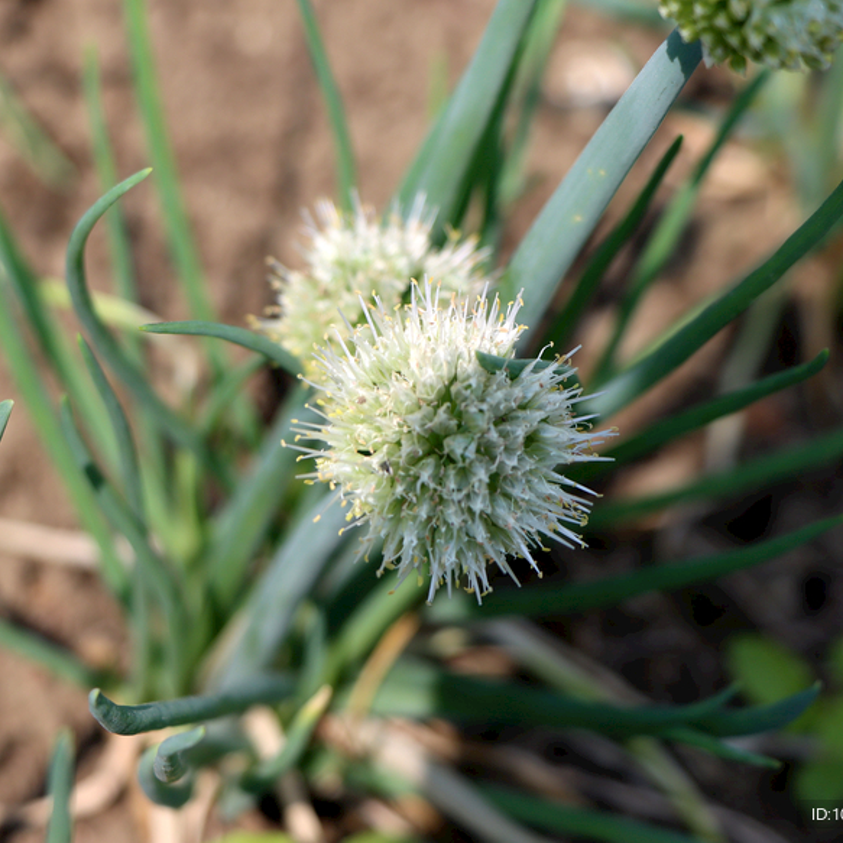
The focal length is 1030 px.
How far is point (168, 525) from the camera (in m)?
0.294
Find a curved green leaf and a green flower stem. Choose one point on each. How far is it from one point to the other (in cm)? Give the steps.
Curved green leaf: pixel (188, 706), depth ~ 18.8 cm
Green flower stem: pixel (488, 61), depth ~ 19.7 cm
Offset in the image plane ~ 13.2 cm
Depth offset = 19.7 - 18.8 = 0.9 cm
Total distance = sqrt(offset in the image plane**2 + depth offset**2) = sqrt(13.2**2 + 0.9**2) = 13.2 cm
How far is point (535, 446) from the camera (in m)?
0.177
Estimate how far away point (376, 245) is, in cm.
20.3
